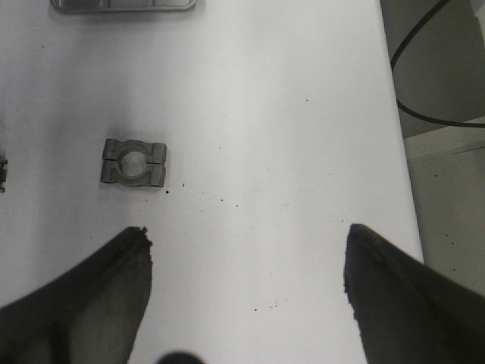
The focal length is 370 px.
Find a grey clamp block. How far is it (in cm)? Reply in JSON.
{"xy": [133, 163], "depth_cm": 32.6}
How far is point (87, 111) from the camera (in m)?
0.34
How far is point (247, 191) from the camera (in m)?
0.32
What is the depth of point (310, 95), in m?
0.35
